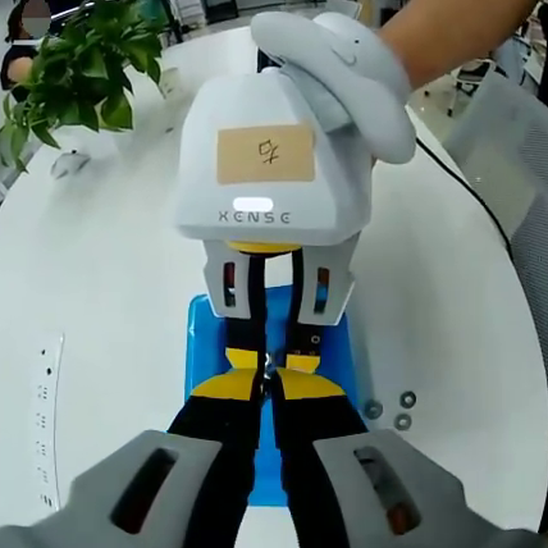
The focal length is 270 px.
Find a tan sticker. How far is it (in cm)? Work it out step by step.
Position in the image: (257, 153)
Endpoints: (218, 156), (313, 153)
Apparent size = sqrt((313 - 218)^2 + (156 - 153)^2) = 95 px
True size ≈ 2.5 cm
Depth = focal length * true size / apparent size = 270 * 2.5 / 95 = 7.1 cm
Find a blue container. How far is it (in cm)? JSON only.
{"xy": [206, 361], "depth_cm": 20.7}
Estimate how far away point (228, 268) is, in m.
0.153
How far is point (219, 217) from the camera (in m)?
0.070
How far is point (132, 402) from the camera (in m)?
0.218
